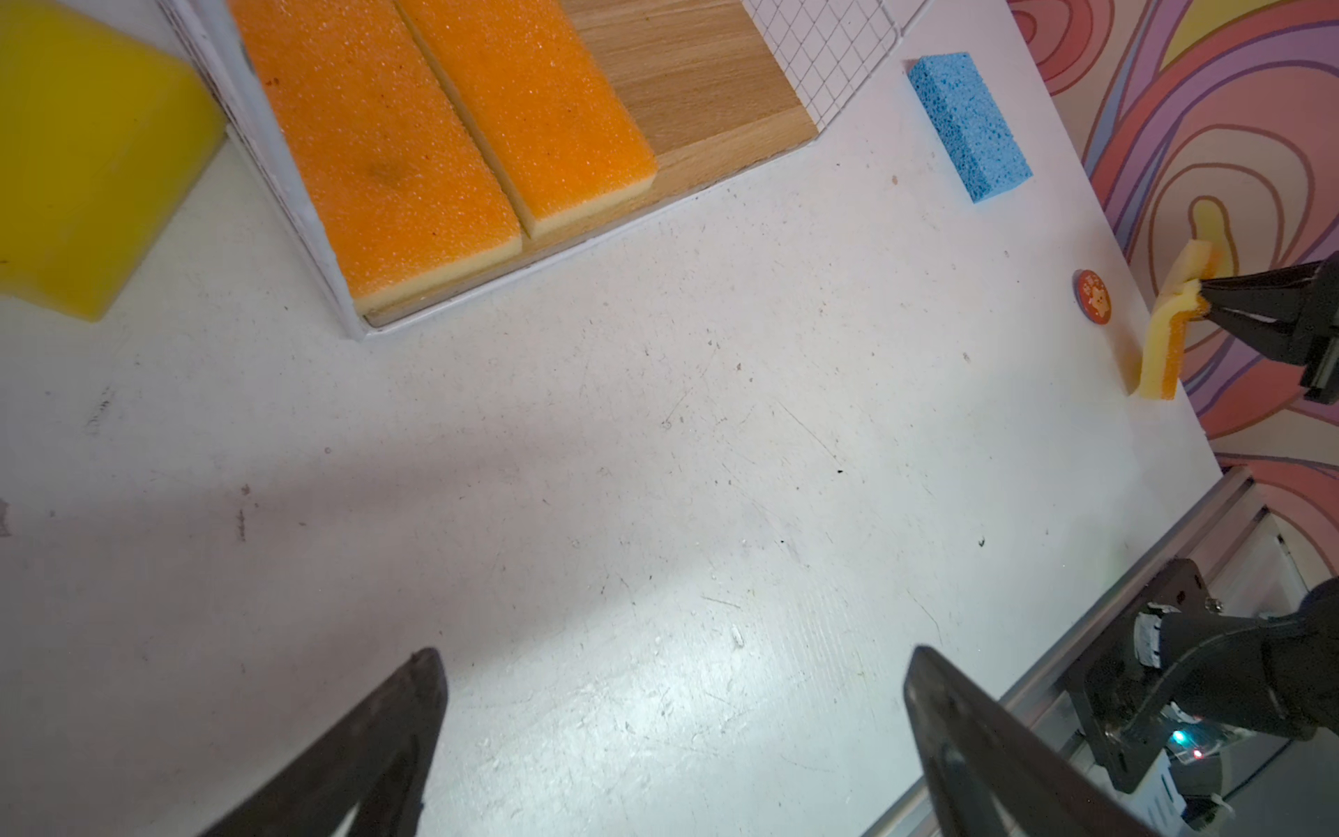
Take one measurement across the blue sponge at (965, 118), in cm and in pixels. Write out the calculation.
Real span ≈ 12.3 cm
Edge pixels: (933, 56), (1004, 191)
Span in pixels = sqrt((1004 - 933)^2 + (191 - 56)^2) = 153 px
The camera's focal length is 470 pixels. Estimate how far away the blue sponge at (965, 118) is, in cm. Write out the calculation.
Distance from the camera = focal length * real span / span in pixels = 470 * 12.3 / 153 = 37.8 cm
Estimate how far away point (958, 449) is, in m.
0.315
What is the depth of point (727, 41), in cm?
29.6
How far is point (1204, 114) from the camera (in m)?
0.462
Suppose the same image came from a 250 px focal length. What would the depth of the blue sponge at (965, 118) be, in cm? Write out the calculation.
Distance from the camera = focal length * real span / span in pixels = 250 * 12.3 / 153 = 20.1 cm
